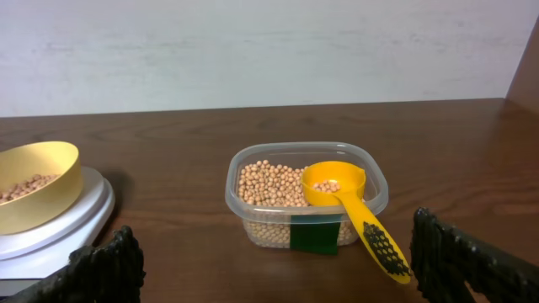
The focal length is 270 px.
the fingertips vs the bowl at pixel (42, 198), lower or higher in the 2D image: Lower.
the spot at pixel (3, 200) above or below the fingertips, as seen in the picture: Above.
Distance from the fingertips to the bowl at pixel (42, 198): 11 inches.
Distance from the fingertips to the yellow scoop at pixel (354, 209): 6 inches.
